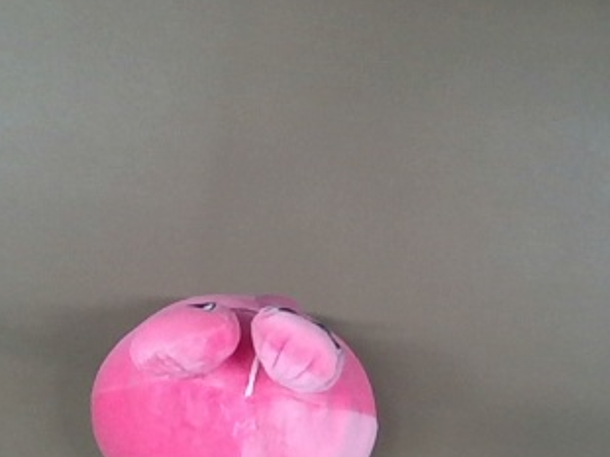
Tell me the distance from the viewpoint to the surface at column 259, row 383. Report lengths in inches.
16.8in
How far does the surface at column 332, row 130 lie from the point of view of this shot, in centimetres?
56.4cm
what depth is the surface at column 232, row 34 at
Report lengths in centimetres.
56.0cm
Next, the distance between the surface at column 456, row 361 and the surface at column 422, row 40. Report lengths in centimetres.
23.8cm
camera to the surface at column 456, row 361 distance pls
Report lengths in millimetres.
570mm
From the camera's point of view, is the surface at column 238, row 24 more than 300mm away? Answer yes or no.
Yes
